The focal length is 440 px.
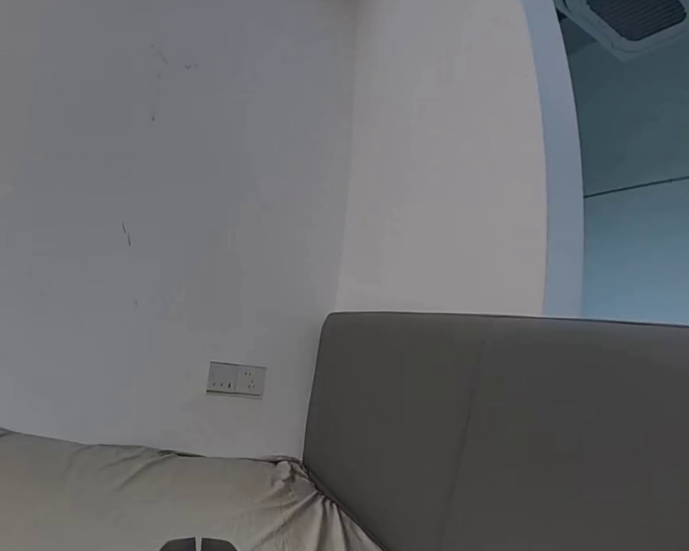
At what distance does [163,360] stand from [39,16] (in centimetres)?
128.9

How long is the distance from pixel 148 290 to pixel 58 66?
0.830 meters

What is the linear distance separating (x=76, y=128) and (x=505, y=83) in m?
1.177

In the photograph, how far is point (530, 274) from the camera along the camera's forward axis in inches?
28.76

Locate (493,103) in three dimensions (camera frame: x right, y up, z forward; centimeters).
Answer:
(32.5, 35.7, 86.7)

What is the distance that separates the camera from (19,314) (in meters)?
1.023

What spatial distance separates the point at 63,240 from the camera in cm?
110.1

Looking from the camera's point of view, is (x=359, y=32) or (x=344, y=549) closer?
(x=344, y=549)

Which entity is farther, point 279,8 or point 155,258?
point 279,8

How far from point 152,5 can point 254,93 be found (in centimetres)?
49.7

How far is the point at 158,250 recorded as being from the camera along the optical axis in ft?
4.003

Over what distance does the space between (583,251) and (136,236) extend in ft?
3.736

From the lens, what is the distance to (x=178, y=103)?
1289mm

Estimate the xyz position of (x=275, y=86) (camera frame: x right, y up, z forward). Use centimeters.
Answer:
(-19.9, 65.3, 143.6)

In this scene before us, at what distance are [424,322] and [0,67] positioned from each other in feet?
4.870

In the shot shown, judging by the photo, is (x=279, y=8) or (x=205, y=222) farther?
(x=279, y=8)

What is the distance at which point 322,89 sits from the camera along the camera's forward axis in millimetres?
1511

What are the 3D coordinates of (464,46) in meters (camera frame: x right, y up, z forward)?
(0.315, 0.542, 0.970)

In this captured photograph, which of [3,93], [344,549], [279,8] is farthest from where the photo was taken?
[279,8]

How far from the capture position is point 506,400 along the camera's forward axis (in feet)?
2.035

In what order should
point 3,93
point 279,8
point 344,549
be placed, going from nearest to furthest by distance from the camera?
point 344,549 < point 3,93 < point 279,8

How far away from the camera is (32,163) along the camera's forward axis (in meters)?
1.076

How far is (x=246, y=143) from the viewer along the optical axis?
1.370 m
